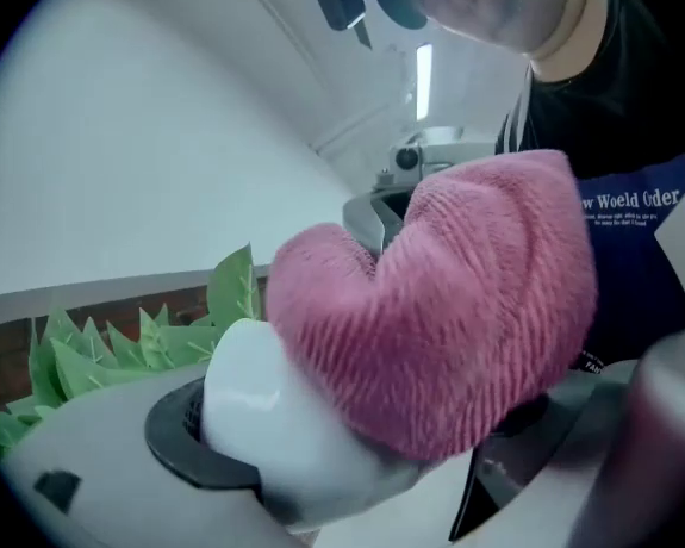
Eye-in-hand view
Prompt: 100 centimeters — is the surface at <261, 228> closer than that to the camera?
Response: yes

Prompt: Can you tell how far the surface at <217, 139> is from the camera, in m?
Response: 0.517 meters

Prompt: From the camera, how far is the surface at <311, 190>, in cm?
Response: 126.0 centimeters

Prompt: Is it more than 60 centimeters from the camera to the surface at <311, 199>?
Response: yes

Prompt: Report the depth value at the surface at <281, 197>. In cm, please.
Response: 79.0 centimeters

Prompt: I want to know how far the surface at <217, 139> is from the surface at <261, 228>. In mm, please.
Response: 416 millimeters

